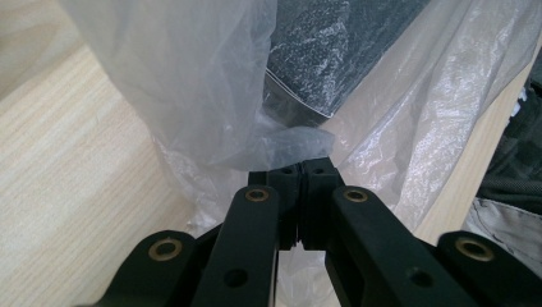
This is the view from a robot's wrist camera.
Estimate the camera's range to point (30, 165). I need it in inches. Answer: 4.7 in
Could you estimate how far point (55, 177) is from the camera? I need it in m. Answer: 0.121 m
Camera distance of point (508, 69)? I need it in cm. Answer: 19.5 cm
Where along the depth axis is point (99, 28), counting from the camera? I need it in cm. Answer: 13.4 cm
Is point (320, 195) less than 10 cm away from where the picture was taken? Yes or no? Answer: yes
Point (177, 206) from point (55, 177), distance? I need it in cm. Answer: 5.4 cm
